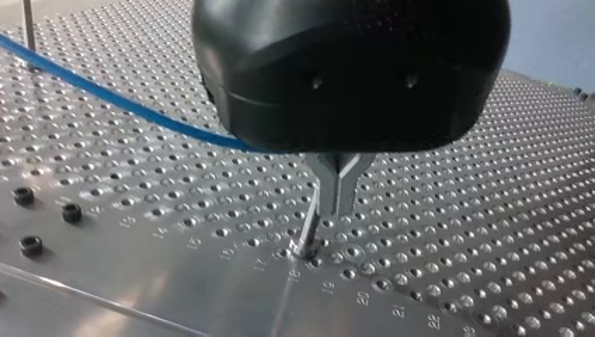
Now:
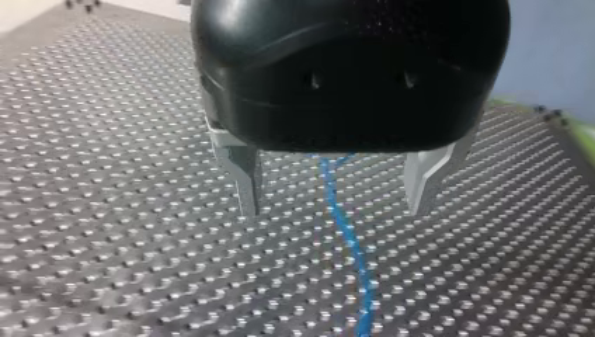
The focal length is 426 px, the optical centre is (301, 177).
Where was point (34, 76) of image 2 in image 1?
[136, 5]
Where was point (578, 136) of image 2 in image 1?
out of view
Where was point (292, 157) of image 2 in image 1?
hidden
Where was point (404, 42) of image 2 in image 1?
on the gripper
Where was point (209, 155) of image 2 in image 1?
hidden
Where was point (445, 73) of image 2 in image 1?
on the gripper
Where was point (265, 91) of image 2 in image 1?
on the gripper
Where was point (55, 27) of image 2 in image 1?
out of view
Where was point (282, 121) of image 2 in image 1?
on the gripper
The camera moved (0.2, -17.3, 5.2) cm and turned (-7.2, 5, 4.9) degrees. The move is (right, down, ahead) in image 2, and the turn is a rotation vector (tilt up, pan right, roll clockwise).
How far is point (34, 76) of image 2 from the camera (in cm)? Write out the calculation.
In image 1: (136, 5)
Lens distortion: small
With the camera's turn undone = (136, 5) rotated by (7.2, -5, -4.9) degrees = (61, -52)
Parallax in y = -52 - 76 = -128 px
Pixels from centre = -52 - 177 = -229 px
Depth = (focal length * move down - pixels from centre * move ahead) / parallax = (426 * (-17.3) - (-229) * 5.2) / (-128) = (-7369.8 - (-1190.8)) / (-128) = -6179 / (-128) = 48.3 cm
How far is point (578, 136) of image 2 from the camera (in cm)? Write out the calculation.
In image 1: out of view, so can't triangulate
Estimated depth: about 66.5 cm
